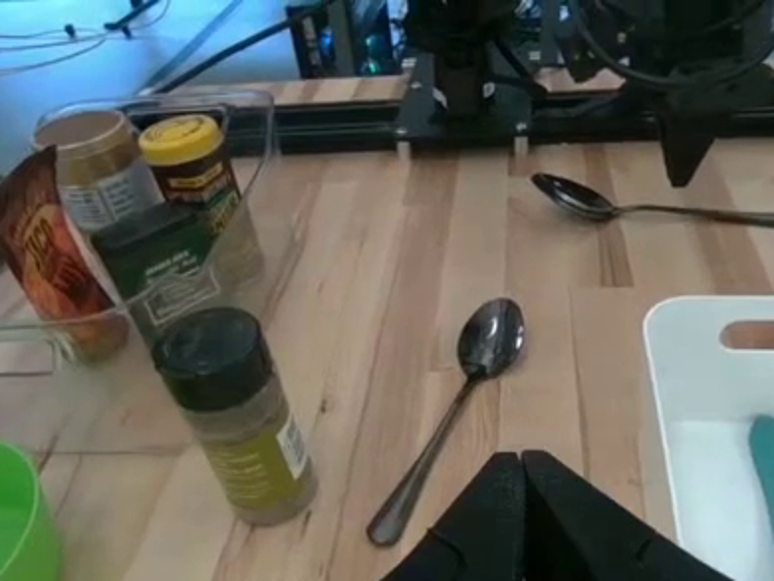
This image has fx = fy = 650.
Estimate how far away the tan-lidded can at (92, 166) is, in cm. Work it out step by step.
Actual size ~ 5.3 cm
Endpoints: (57, 183), (138, 145)
Apparent size = sqrt((138 - 57)**2 + (183 - 145)**2) = 89 px
Depth = focal length * actual size / apparent size = 650 * 5.3 / 89 = 38.7 cm
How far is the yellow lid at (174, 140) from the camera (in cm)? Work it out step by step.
Actual size ~ 4.7 cm
Endpoints: (142, 148), (219, 129)
Apparent size = sqrt((219 - 142)**2 + (148 - 129)**2) = 79 px
Depth = focal length * actual size / apparent size = 650 * 4.7 / 79 = 38.7 cm
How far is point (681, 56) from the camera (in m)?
0.377
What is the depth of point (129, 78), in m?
3.337
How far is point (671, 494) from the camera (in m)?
0.221
